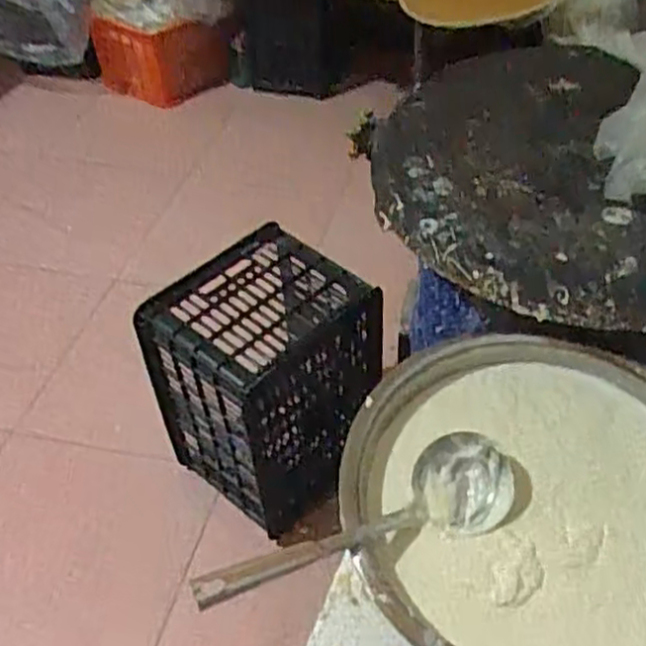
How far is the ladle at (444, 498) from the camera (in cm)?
73.6
